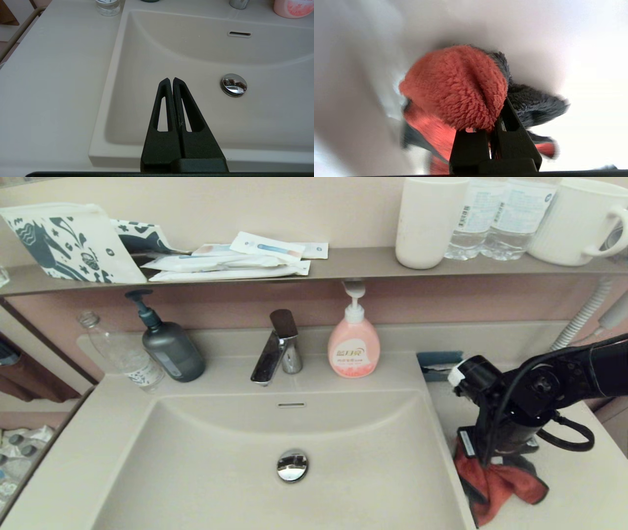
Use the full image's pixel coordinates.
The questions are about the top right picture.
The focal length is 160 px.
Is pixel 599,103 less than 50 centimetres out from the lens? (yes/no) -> Yes
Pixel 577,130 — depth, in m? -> I'd say 0.24 metres.
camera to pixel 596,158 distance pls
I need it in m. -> Estimated at 0.28 metres.
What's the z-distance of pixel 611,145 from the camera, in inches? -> Close to 10 inches.
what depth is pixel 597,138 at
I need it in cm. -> Looks like 25 centimetres.
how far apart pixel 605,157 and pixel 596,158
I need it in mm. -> About 15 millimetres.
